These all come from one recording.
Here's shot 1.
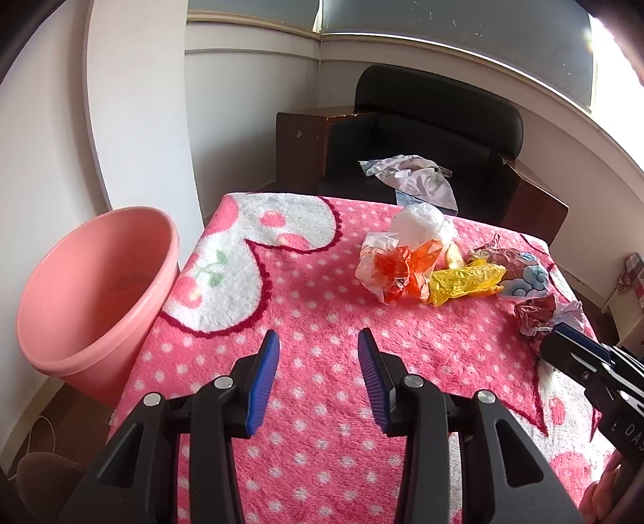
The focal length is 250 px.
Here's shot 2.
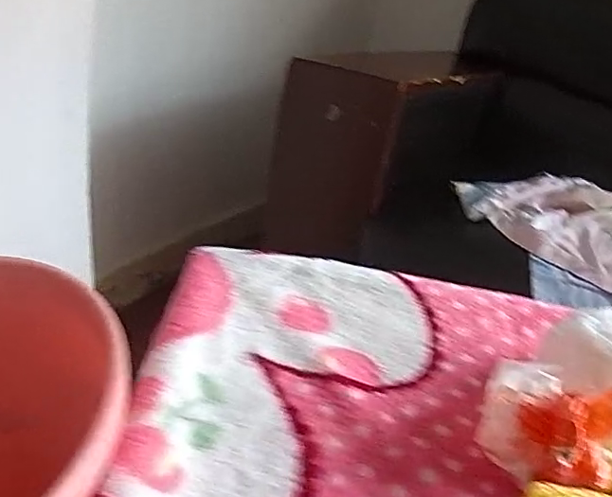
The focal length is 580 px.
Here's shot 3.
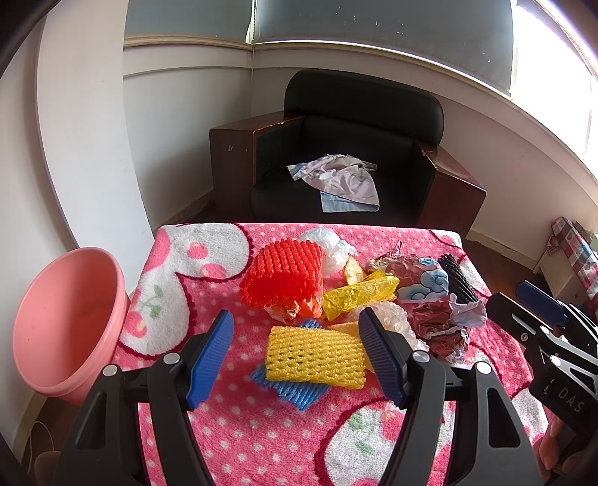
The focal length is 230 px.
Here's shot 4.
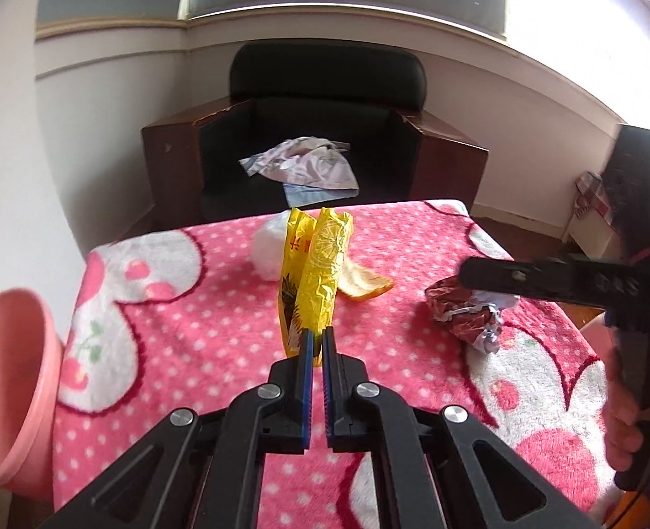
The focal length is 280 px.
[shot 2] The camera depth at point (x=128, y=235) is 119 cm.
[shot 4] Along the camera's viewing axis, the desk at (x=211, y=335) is 21 cm out.
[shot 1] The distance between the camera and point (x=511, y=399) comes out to 14 cm.
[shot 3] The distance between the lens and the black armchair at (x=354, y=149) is 98 cm.
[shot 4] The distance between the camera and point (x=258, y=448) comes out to 6 cm.
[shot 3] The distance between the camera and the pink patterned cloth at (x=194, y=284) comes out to 26 cm.
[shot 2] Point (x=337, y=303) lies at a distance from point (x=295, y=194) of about 56 cm.
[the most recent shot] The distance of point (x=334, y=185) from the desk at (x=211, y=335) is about 59 cm.
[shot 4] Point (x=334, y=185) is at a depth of 72 cm.
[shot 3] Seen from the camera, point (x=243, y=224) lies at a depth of 33 cm.
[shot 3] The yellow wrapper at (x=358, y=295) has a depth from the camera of 23 cm.
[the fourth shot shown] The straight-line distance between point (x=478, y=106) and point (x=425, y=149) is 85 cm.
